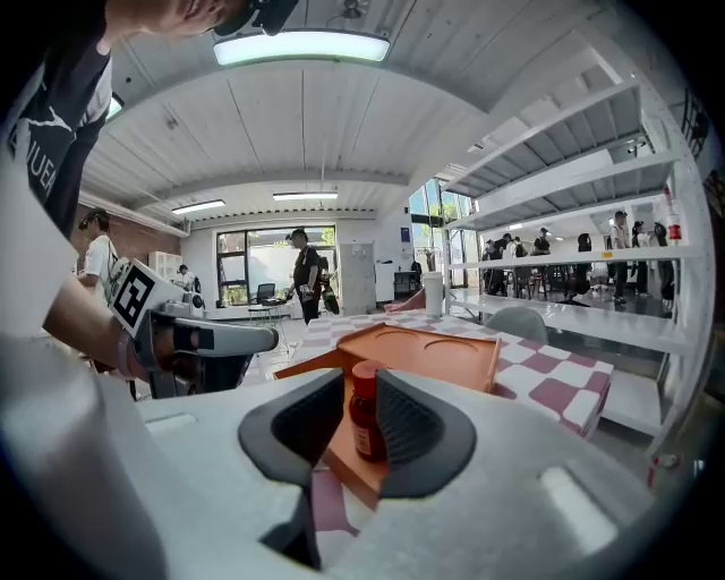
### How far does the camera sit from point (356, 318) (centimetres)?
78.1 cm

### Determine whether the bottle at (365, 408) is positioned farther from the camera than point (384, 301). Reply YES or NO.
NO

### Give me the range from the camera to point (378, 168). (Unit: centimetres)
271.0 cm

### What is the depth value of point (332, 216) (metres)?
4.529 m

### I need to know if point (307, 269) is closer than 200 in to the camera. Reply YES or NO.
YES

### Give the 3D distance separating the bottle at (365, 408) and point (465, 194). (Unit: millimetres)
2316 mm

